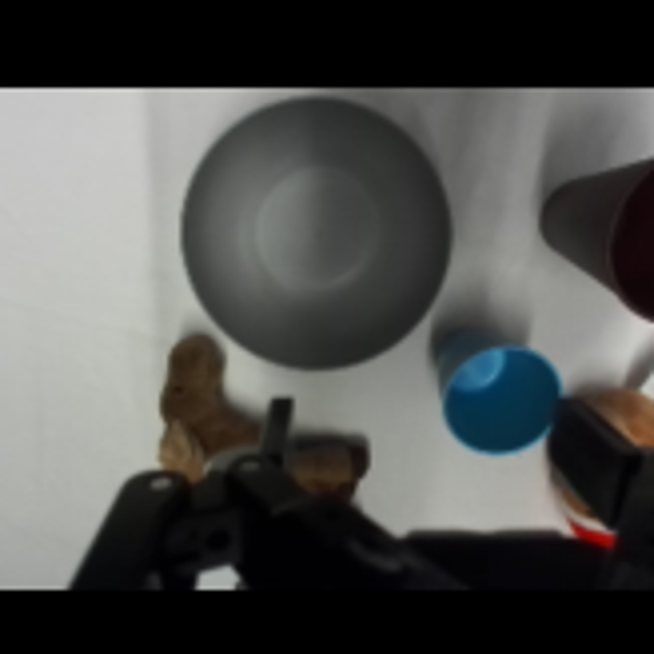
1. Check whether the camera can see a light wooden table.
no
2. Estimate the distance between the camera and the point at <540, 364>. [cm] Answer in a sentence.
The camera's distance to the point at <540, 364> comes out to 32.1 cm.
3. Point to the small blue cup. If it isn't there, say "none".
<500, 396>
4. From the camera, how far is the point at <1, 161> in cm? Answer in a sentence.
The camera is separated from the point at <1, 161> by 36.8 cm.
